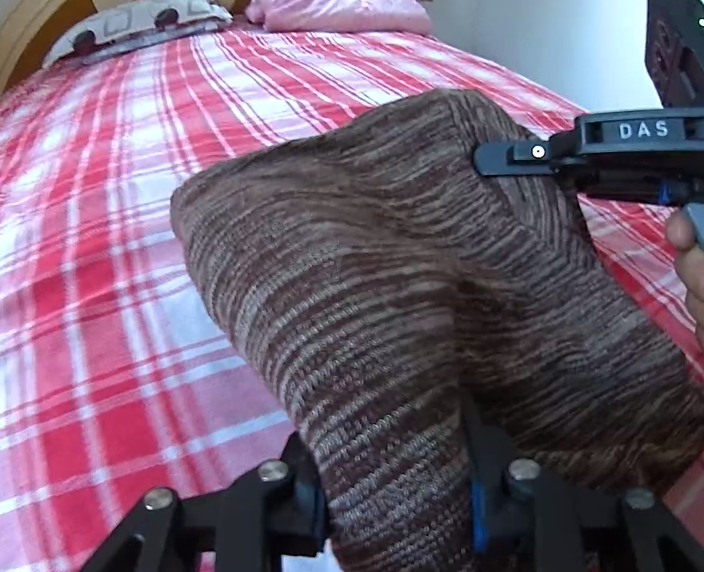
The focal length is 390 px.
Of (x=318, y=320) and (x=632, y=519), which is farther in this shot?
(x=318, y=320)

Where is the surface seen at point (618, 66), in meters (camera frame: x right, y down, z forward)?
(1.062, -0.933, 1.142)

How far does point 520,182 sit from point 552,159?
25mm

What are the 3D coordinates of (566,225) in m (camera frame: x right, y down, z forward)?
(0.102, -0.030, 0.167)

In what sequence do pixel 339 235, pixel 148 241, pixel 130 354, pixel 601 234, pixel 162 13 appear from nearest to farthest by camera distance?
pixel 339 235
pixel 130 354
pixel 148 241
pixel 601 234
pixel 162 13

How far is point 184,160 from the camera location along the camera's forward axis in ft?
1.17

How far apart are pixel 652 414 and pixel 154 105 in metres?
0.67

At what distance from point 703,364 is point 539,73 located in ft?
6.12

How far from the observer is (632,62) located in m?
1.08

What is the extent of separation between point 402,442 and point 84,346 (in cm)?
21.3

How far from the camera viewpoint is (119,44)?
2.868 ft

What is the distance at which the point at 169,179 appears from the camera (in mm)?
326

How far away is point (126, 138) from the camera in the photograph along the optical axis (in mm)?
411

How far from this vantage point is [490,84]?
0.67m

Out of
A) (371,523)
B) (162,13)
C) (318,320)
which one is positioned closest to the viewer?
(371,523)

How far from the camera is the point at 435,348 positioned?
3.86 inches

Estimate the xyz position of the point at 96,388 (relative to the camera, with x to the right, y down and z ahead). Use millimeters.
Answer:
(-146, 55, 181)

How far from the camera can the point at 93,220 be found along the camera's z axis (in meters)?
0.28

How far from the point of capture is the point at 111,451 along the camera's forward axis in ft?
0.52

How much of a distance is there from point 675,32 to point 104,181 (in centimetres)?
45.7

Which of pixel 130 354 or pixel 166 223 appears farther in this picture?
pixel 166 223

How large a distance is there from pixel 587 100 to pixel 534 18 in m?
0.52

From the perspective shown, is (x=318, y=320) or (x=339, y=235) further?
(x=339, y=235)
